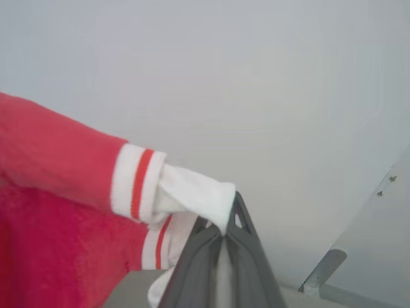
Can you tell how far the spot at pixel (43, 29) is from the camera?
(1) 36 mm
(2) 73 mm
(3) 147 mm
(4) 297 mm
4
how far is the spot at pixel (207, 22) from the spot at pixel (198, 79) in real life
(1) 553 mm
(2) 273 mm
(3) 67 mm
(4) 135 mm
3
What distance is the spot at pixel (207, 22) from the camera at?
(1) 126 mm
(2) 522 mm
(3) 257 mm
3
Work out how far the spot at pixel (377, 237) is from the camera's viewpoint.
(1) 784 mm
(2) 431 mm
2
Depth estimate for the spot at pixel (198, 79), please.
(1) 1348 mm
(2) 298 mm
(3) 140 mm
(4) 634 mm
2
whats closer to the camera the spot at pixel (252, 10) or the spot at pixel (266, 226)
(1) the spot at pixel (252, 10)
(2) the spot at pixel (266, 226)
1
I'd like the distance from the camera to the spot at pixel (329, 1).
(1) 58 mm
(2) 122 mm
(3) 257 mm
(4) 541 mm
3
